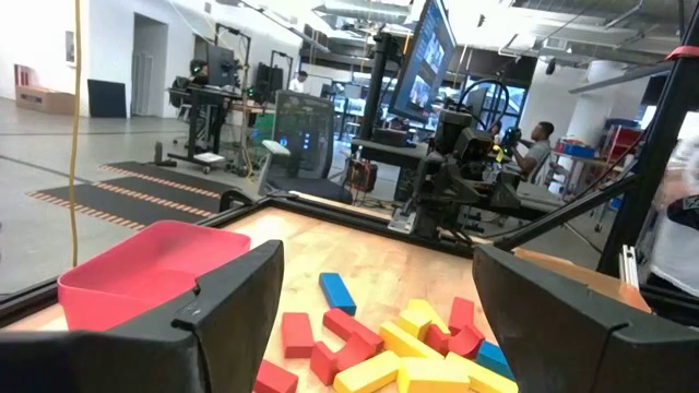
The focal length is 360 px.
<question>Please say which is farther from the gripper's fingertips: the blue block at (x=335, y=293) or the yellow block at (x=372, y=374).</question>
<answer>the blue block</answer>
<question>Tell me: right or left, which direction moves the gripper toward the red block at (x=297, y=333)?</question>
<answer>left</answer>
